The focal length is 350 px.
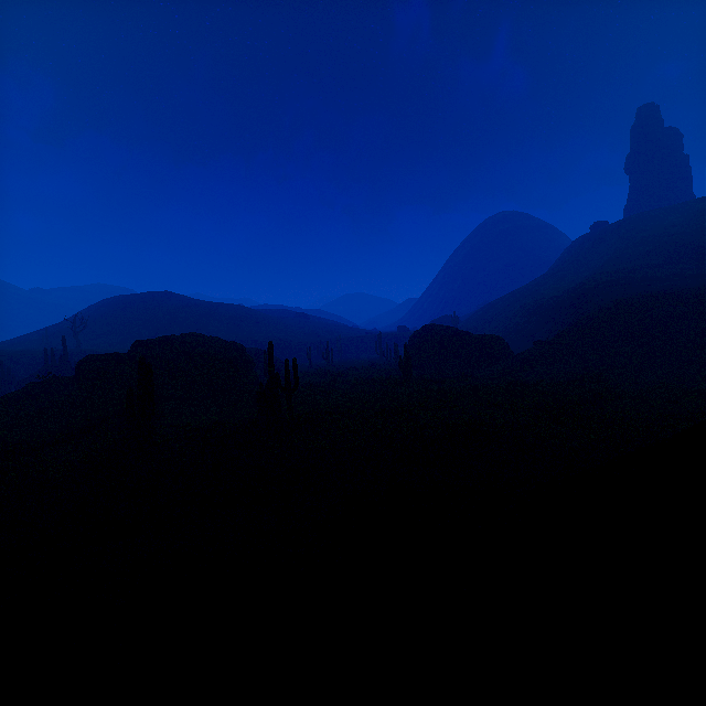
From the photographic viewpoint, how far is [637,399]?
671 inches

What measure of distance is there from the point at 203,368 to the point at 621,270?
55.9 meters

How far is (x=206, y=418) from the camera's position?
1862cm

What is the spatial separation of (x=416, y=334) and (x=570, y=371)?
54.3 feet

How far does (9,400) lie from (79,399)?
4860 mm

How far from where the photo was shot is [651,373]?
926 inches

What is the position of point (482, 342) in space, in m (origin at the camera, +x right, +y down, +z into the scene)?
(12.92, -1.04, 35.19)

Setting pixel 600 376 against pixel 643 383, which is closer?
pixel 643 383

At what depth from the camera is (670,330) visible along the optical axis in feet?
95.7

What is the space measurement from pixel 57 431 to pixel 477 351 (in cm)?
3204

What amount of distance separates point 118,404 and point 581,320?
3998cm

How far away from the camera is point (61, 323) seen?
79.3m

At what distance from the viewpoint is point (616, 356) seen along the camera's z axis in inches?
1097

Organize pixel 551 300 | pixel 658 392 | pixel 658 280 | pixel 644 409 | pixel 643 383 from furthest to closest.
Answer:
pixel 551 300
pixel 658 280
pixel 643 383
pixel 658 392
pixel 644 409

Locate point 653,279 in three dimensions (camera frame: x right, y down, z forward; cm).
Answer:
(3664, -894, 4303)

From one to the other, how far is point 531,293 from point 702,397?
5483 cm

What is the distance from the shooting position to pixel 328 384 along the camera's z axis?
98.9ft

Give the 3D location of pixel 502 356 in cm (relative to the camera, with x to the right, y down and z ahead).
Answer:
(1473, 38, 3478)

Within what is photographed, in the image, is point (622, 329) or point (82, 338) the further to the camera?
point (82, 338)

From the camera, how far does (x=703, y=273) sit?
42.3 m

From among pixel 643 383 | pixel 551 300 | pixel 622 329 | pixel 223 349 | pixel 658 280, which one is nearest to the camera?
pixel 643 383

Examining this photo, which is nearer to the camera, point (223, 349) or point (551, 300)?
point (223, 349)

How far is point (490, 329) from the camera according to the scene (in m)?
65.8
